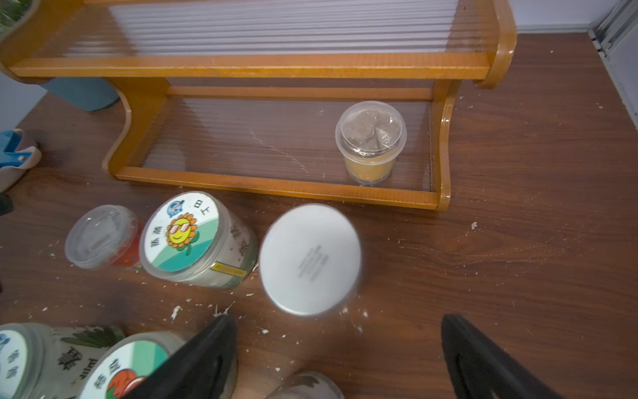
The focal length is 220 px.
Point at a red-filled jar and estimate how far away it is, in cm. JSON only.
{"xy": [103, 238], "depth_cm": 25.4}
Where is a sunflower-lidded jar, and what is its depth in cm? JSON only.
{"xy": [198, 245], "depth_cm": 21.4}
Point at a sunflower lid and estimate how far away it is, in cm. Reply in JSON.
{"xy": [178, 237], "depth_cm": 22.1}
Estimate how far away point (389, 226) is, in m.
0.296
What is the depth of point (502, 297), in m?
0.247
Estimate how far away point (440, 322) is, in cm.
24.3
